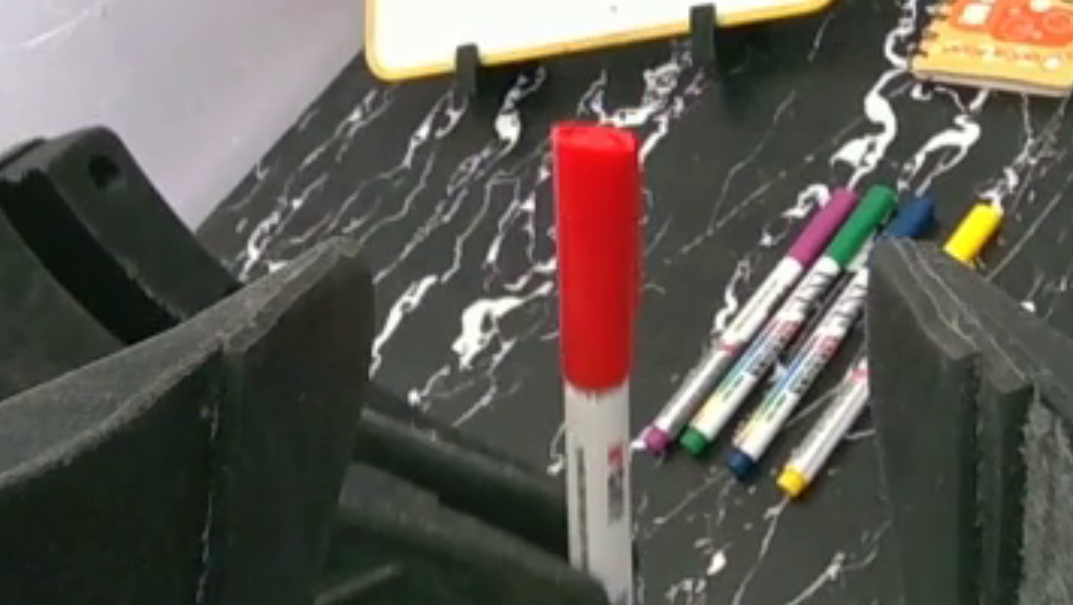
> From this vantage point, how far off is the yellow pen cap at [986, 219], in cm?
Estimated at 48.8 cm.
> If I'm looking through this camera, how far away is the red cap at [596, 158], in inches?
6.5 in, roughly.
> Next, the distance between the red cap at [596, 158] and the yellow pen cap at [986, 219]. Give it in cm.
Looks like 35.1 cm.
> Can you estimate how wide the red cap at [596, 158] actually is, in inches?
Best guess: 0.4 in.
